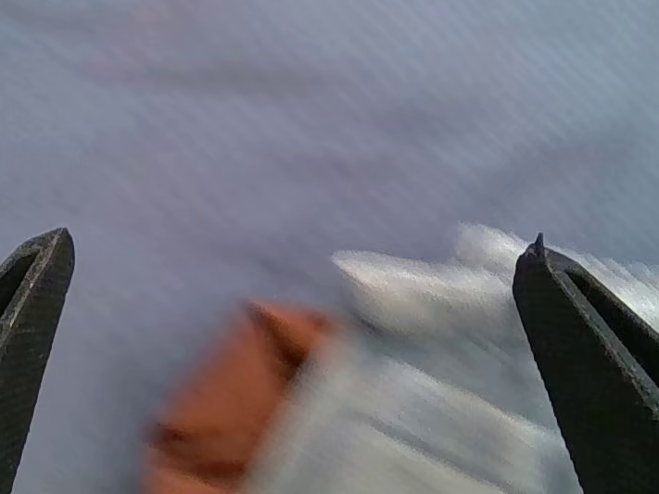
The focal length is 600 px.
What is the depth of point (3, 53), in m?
0.180
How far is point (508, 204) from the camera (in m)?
0.214
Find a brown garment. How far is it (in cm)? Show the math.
Position in the image: (207, 437)
Opposite edges: (165, 417), (251, 460)
Apparent size = sqrt((251 - 165)^2 + (460 - 417)^2) = 96 px
True size: about 2.5 cm
Distance = focal length * true size / apparent size = 600 * 2.5 / 96 = 15.6 cm
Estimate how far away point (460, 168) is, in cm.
21.3
